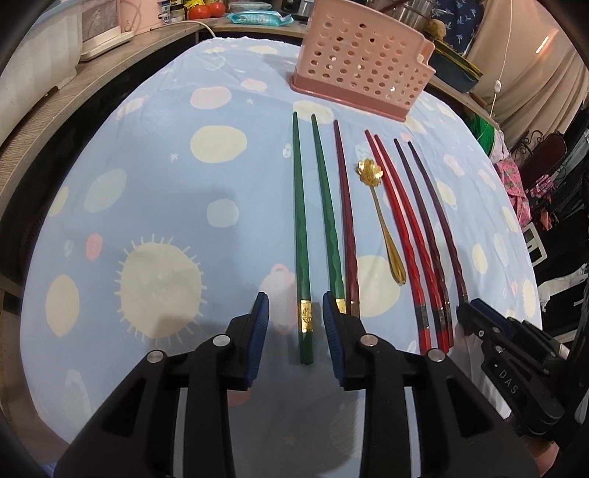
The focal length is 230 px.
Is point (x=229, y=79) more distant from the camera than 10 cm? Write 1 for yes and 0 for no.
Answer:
1
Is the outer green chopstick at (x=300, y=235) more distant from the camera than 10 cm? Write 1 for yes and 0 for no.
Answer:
1
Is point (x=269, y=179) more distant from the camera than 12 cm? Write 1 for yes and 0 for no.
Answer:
1
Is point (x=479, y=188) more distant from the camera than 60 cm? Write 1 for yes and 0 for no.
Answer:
0
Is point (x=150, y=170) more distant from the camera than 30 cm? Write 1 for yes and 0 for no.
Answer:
0
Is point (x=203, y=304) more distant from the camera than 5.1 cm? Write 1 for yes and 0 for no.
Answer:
1
